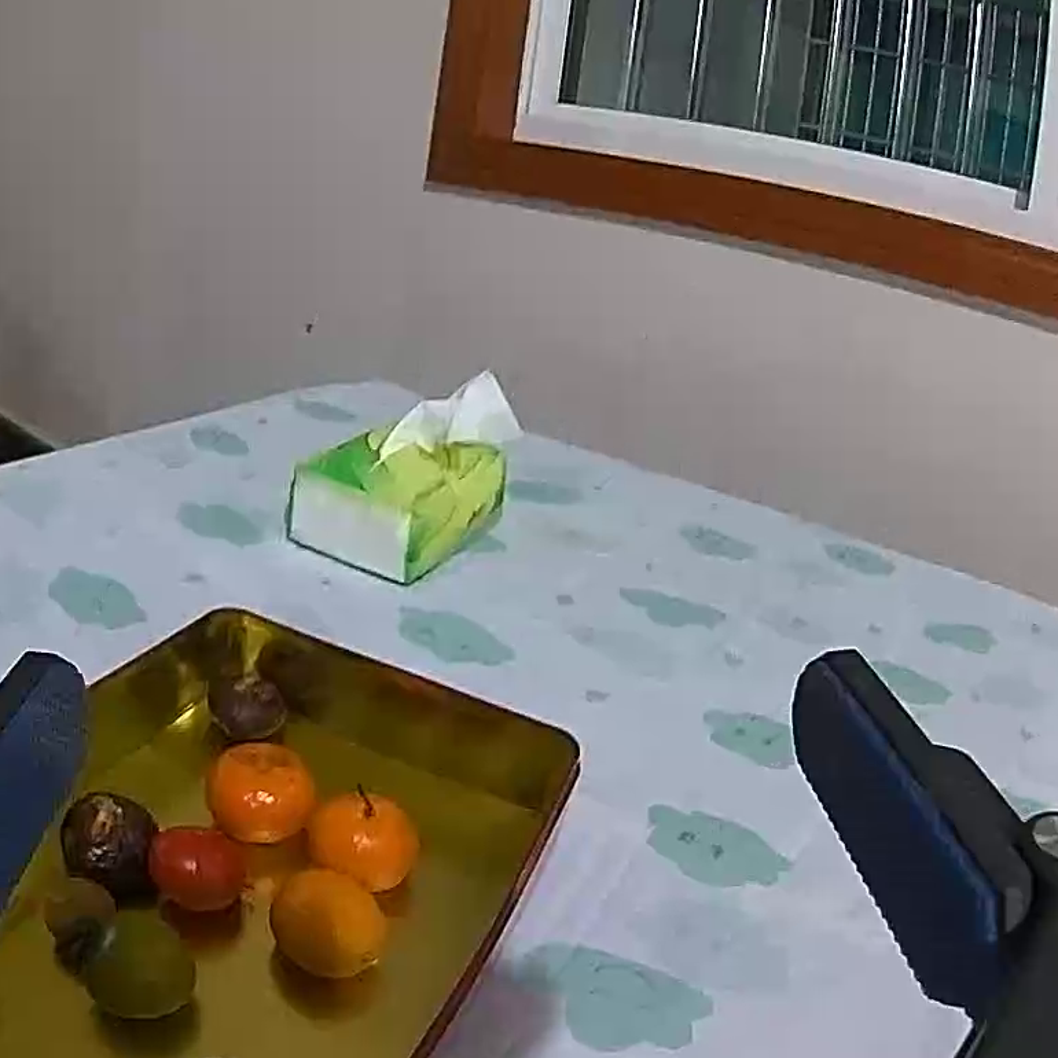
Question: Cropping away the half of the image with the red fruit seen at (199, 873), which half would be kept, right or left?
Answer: Right.

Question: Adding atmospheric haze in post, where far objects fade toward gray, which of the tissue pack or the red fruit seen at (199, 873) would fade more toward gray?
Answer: The tissue pack.

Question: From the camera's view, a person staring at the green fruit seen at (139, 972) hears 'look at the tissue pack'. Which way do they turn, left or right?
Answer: Right.

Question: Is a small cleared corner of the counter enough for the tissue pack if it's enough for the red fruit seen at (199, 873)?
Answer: No.

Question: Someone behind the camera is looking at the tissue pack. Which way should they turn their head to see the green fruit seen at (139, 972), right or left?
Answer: Left.

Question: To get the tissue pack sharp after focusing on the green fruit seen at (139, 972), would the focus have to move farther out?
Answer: Yes.

